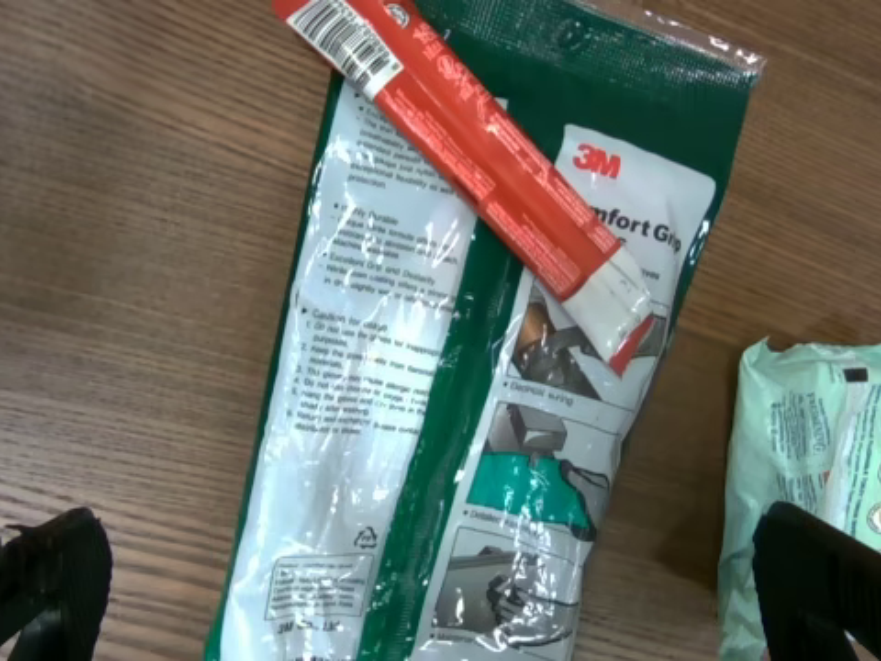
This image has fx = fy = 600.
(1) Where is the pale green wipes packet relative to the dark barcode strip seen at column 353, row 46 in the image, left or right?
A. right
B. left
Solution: A
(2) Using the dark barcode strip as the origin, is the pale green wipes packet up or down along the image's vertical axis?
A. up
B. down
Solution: B
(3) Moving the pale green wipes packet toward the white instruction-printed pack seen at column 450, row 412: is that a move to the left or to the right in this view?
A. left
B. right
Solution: A
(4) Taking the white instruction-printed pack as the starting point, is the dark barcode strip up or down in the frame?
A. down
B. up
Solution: B
